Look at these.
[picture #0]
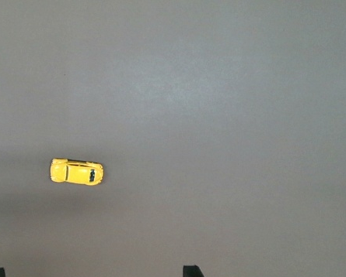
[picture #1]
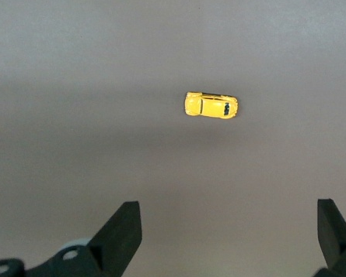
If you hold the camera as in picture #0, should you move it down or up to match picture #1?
down
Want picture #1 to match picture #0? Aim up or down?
up
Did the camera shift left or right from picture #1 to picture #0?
right
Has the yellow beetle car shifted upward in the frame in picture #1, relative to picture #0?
yes
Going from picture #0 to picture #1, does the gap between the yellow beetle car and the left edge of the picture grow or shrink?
grow
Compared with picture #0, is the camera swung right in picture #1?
no
